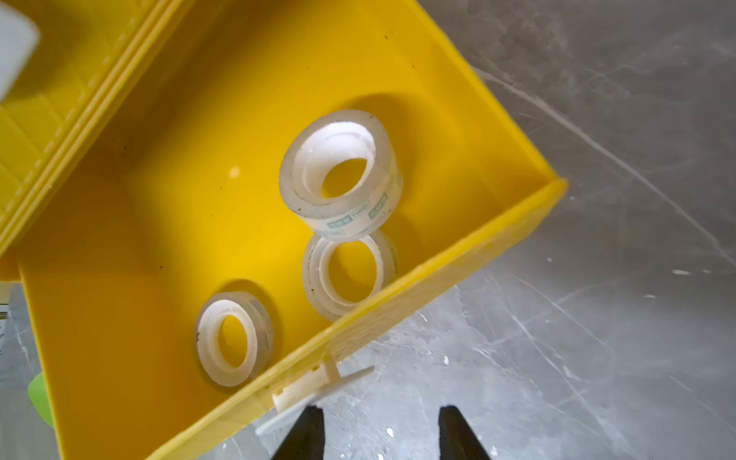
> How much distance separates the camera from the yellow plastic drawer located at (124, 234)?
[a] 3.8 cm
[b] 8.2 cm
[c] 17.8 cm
[c]
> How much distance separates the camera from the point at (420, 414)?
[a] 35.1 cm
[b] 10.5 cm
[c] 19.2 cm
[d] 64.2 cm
[c]
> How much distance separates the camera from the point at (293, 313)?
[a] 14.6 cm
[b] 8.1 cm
[a]
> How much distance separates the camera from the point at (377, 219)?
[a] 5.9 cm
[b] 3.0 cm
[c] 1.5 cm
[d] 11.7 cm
[d]
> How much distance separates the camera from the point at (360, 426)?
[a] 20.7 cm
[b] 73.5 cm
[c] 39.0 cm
[a]
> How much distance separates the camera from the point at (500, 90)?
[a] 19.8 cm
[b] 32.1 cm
[a]
